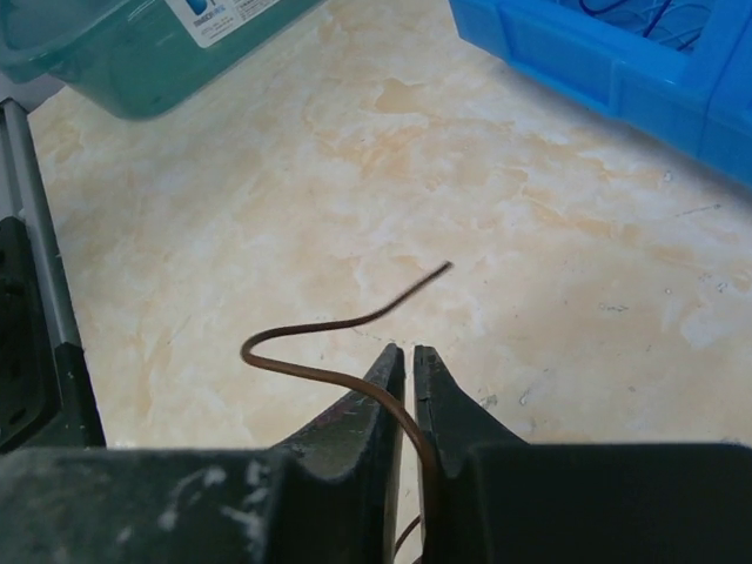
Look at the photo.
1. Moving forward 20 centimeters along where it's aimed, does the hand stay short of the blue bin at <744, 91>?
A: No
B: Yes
A
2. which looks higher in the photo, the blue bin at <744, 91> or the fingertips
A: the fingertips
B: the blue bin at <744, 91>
B
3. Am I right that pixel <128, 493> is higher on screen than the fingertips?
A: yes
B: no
B
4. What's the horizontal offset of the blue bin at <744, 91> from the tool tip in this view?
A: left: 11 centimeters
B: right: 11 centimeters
B
